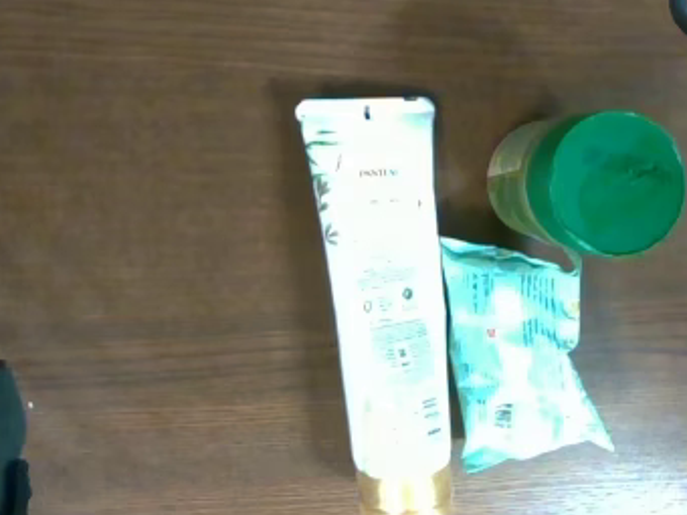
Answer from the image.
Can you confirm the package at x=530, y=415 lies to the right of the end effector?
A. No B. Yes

B

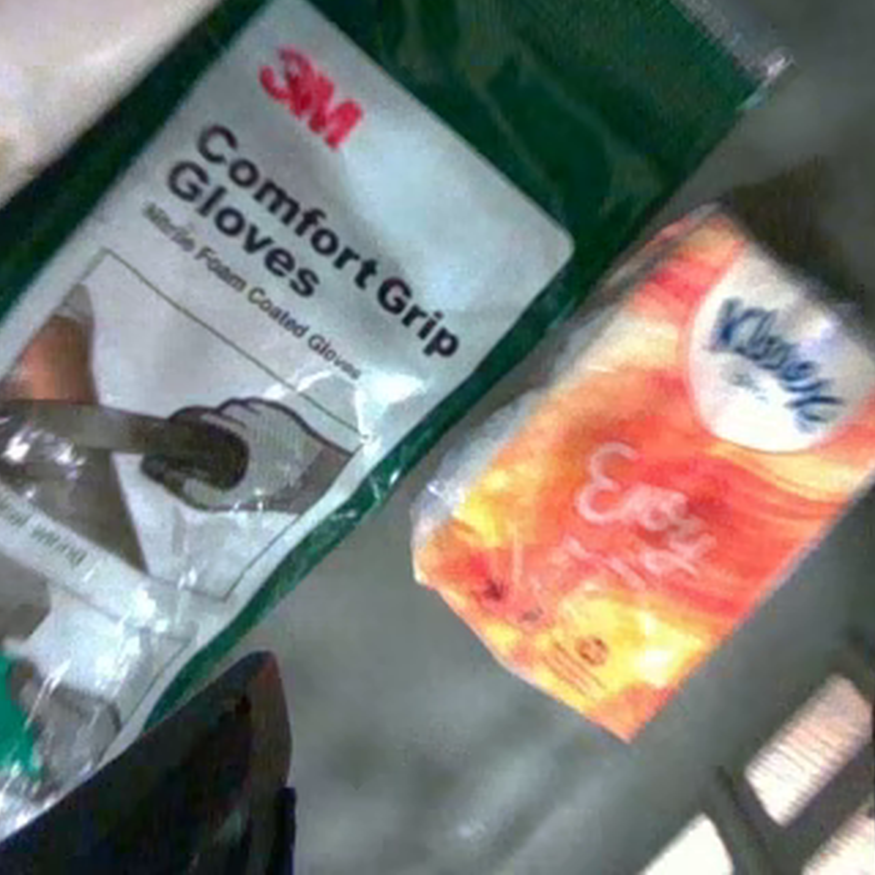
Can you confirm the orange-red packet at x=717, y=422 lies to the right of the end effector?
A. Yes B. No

A

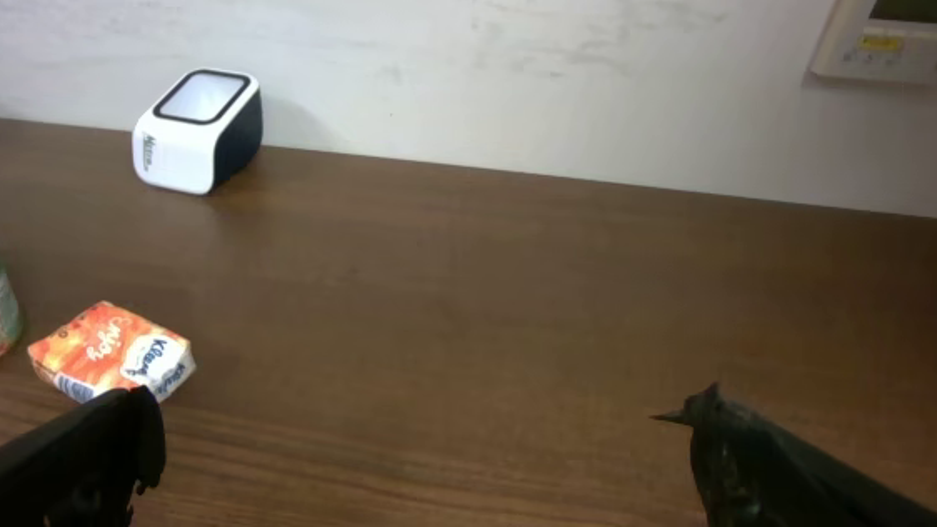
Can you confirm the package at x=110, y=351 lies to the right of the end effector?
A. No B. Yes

A

